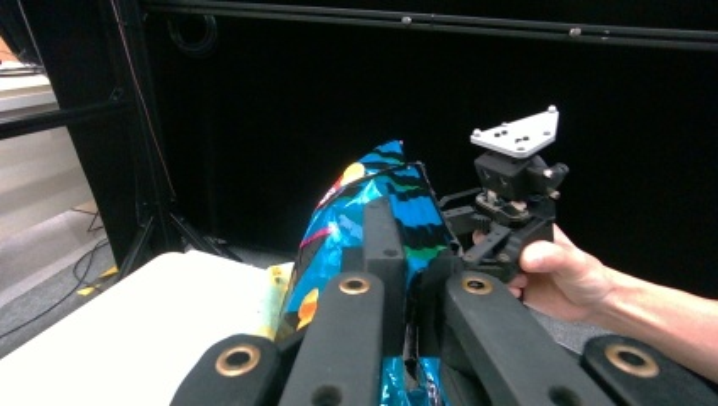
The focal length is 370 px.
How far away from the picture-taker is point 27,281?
1449mm

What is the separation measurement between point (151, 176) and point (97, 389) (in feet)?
3.63

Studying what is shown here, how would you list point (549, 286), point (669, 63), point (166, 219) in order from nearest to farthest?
point (549, 286) < point (669, 63) < point (166, 219)

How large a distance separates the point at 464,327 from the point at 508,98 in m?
1.12

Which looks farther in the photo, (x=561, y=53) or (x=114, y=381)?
(x=561, y=53)

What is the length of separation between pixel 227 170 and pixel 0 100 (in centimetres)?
71.1

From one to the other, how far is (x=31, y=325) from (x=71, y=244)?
0.51 meters

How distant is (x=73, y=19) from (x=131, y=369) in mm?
1094

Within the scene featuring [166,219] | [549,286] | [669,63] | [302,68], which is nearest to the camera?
[549,286]

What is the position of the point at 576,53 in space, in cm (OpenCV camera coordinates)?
(57.2, -39.7, 96.1)

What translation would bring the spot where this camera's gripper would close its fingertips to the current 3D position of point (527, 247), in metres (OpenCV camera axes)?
(0.114, 0.025, 0.156)

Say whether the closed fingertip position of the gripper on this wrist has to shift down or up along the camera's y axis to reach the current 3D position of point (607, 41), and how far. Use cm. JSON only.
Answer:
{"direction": "up", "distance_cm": 40.0}

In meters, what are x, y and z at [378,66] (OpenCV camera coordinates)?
(0.057, -0.416, 1.117)

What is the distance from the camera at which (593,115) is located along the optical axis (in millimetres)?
1014

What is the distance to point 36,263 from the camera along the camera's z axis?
1548 millimetres

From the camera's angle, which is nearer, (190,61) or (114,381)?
(114,381)

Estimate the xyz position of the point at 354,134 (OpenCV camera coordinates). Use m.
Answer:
(-0.016, -0.232, 1.235)

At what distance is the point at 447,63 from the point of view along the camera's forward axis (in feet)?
3.46

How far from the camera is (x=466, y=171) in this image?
1.18m

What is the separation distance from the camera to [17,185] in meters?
1.32

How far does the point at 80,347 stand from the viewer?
1.337 feet

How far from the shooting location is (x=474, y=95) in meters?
1.07

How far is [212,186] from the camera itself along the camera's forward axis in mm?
1507

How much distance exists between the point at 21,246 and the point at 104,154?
88.1 cm

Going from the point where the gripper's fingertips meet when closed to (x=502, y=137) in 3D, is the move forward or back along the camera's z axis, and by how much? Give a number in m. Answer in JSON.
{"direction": "forward", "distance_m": 0.175}

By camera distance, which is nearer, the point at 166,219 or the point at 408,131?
the point at 408,131

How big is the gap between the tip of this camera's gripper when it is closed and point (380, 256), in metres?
0.04
